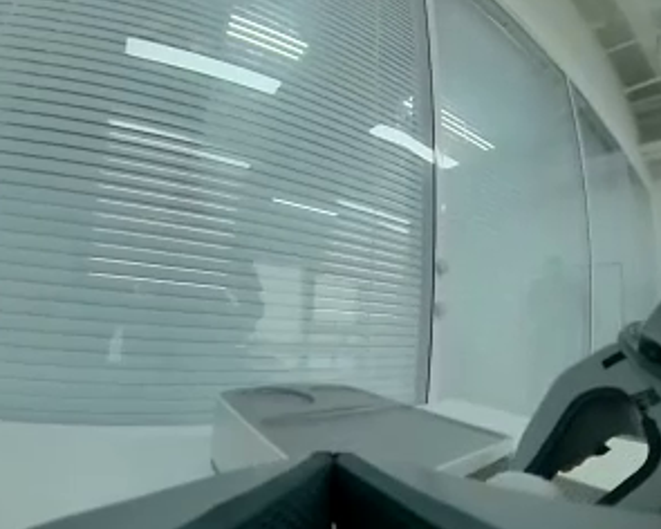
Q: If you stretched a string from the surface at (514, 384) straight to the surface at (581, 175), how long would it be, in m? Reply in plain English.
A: roughly 1.034 metres
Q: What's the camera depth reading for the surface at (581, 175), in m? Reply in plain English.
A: Depth: 1.291 metres.
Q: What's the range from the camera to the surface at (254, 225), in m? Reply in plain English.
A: The surface at (254, 225) sits about 0.540 metres away.
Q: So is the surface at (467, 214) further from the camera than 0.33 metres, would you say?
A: Yep.
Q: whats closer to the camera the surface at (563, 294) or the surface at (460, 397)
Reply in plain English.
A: The surface at (460, 397).
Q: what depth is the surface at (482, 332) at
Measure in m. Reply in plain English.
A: I'd estimate 0.799 metres.
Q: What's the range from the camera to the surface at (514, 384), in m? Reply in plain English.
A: Somewhere near 0.868 metres.
